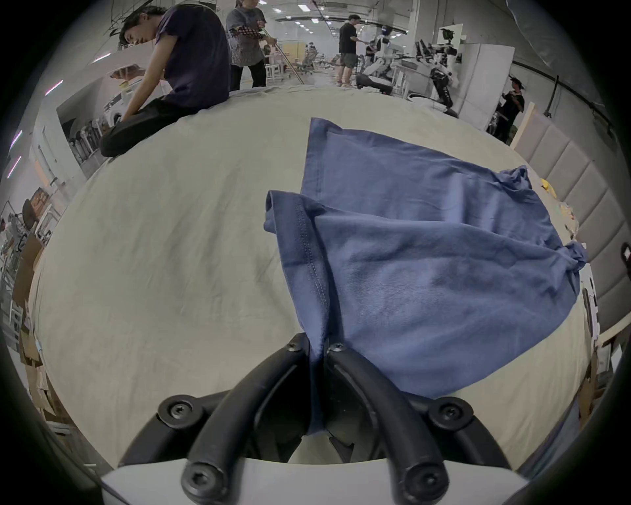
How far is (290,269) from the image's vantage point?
0.412 feet

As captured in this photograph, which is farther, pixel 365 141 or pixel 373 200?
pixel 365 141

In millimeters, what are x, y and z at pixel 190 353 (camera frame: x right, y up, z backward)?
(-86, -69, -98)

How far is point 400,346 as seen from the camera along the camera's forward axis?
4.28 inches

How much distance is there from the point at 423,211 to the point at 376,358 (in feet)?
0.49

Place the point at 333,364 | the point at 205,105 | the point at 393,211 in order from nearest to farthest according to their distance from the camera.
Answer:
the point at 333,364 → the point at 393,211 → the point at 205,105

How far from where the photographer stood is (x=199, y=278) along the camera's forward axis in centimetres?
12.8

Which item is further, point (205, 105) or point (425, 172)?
point (205, 105)

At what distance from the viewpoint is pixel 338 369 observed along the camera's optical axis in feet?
0.24

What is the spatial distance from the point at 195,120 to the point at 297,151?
406mm

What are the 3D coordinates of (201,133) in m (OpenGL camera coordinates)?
(-0.236, 0.249, -0.289)

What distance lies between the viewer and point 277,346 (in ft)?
0.35

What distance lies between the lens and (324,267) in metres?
0.13

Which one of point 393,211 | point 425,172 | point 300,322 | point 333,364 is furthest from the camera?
point 425,172

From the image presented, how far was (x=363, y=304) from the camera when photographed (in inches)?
4.75

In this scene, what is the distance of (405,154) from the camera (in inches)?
9.38

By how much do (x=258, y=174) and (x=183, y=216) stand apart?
0.10m

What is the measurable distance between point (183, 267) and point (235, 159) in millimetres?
163

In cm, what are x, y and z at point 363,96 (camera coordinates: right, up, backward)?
(16.9, 55.8, -49.9)

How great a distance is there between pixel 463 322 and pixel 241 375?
0.548 feet

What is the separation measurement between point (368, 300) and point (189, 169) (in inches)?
10.90

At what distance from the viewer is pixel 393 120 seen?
0.35 metres

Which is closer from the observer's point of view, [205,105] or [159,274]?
[159,274]
